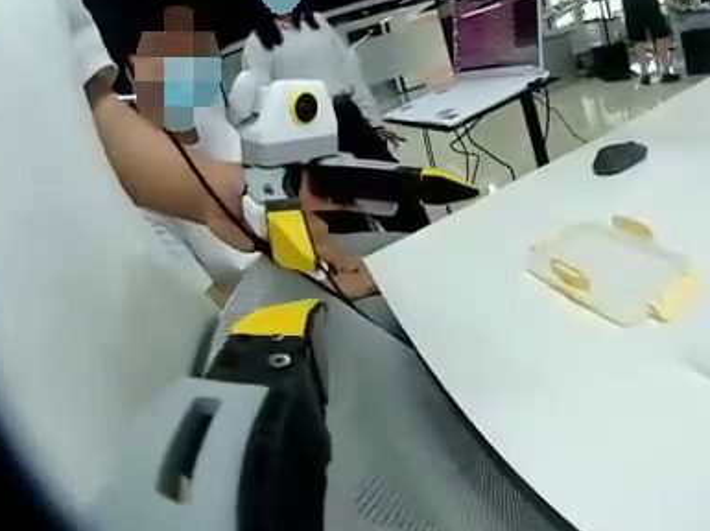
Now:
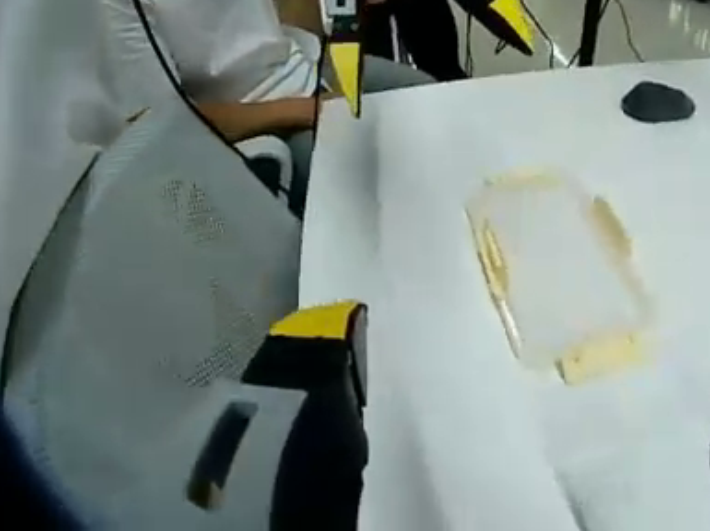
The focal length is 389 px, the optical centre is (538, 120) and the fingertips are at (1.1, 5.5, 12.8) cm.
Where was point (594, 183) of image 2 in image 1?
[606, 216]
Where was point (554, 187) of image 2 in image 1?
[579, 231]
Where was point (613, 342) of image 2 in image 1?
[677, 283]
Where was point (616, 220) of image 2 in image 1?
[635, 221]
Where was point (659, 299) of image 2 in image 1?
[689, 251]
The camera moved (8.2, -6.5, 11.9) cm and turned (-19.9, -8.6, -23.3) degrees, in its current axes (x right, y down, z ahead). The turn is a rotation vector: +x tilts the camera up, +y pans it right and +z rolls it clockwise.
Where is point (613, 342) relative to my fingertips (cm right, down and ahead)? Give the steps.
Match in image 1: (677, 283)
Lens distortion: noticeable, but triangulation still works here
With the camera's turn undone = (677, 283) rotated by (19.9, 8.6, 23.3) degrees = (680, 197)
Disparity in y = 197 - 342 = -145 px
Pixels from centre = 197 - 120 = 77 px
Depth = (focal length * move down - pixels from centre * move ahead) / disparity = (389 * (-6.5) - 77 * 11.9) / (-145) = (-2528.5 - 916.3) / (-145) = -3444.8 / (-145) = 23.8 cm
Right of the camera: about 5.3 cm
Down from the camera: about 15.6 cm
Offset = (right, down, depth) - fingertips = (5.3, 15.6, 23.8) - (1.1, 5.5, 12.8) = (4.2, 10.1, 11.0) cm
Between the fingers? no
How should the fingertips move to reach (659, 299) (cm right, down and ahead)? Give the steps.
Match in image 1: (689, 251)
Lens distortion: noticeable, but triangulation still works here
With the camera's turn undone = (689, 251) rotated by (19.9, 8.6, 23.3) degrees = (706, 177)
Disparity in y = 177 - 299 = -122 px
Pixels from centre = 177 - 120 = 57 px
Depth = (focal length * move down - pixels from centre * move ahead) / disparity = (389 * (-6.5) - 57 * 11.9) / (-122) = (-2528.5 - 678.3) / (-122) = -3206.8 / (-122) = 26.3 cm
Right of the camera: about 9.2 cm
Down from the camera: about 13.6 cm
Offset = (right, down, depth) - fingertips = (9.2, 13.6, 26.3) - (1.1, 5.5, 12.8) = (8.1, 8.1, 13.5) cm
Between the fingers? no
